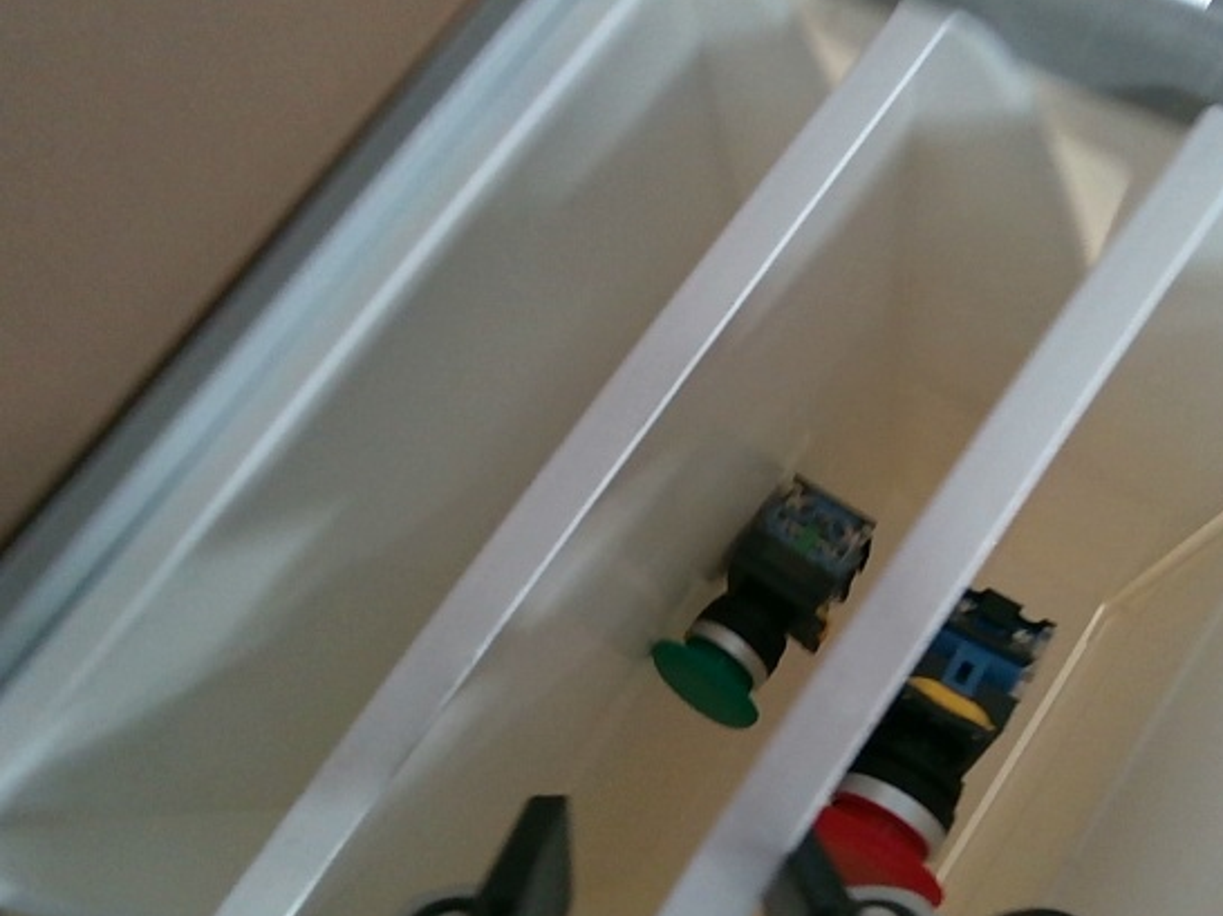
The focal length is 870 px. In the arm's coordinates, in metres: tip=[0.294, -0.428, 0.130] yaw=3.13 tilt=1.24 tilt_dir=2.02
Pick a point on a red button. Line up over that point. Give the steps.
Red button: pixel (899, 829)
Where the gripper would land: (489, 699)
Error right in the image ≈ 0.035 m
Error up in the image ≈ -0.039 m
Image right, in the arm's axes = (cos(yaw), sin(yaw)) = (cos(3.13), sin(3.13)) = (-1.000, 0.012)
Image up, in the arm's axes = (-sin(yaw), cos(yaw)) = (-0.012, -1.000)
Move = error right × image right + error up × image up = 0.035 × (-1.000, 0.012) + (-0.039) × (-0.012, -1.000) = (-0.035, 0.039) m
New position = tip + move = (0.294, -0.428) + (-0.035, 0.039) = (0.259, -0.389) m
Length of the move = √((-0.035)² + 0.039²) = 0.052 m
Lined up already (within 0.02 m)? 0.052 ≥ 0.02, so no
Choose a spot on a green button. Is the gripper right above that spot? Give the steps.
Green button: pixel (749, 628)
Where the gripper would land: (489, 699)
Error right in the image ≈ 0.069 m
Error up in the image ≈ -0.085 m, ignoring height (the point only appears above the landing spot because of the viewpoint)
Image right, in the arm's axes = (cos(yaw), sin(yaw)) = (cos(3.13), sin(3.13)) = (-1.000, 0.012)
Image up, in the arm's axes = (-sin(yaw), cos(yaw)) = (-0.012, -1.000)
Move = error right × image right + error up × image up = 0.069 × (-1.000, 0.012) + (-0.085) × (-0.012, -1.000) = (-0.068, 0.086) m
New position = tip + move = (0.294, -0.428) + (-0.068, 0.086) = (0.226, -0.342) m
Length of the move = √((-0.068)² + 0.086²) = 0.110 m
Lined up (within 0.02 m)? 0.110 ≥ 0.02, so no
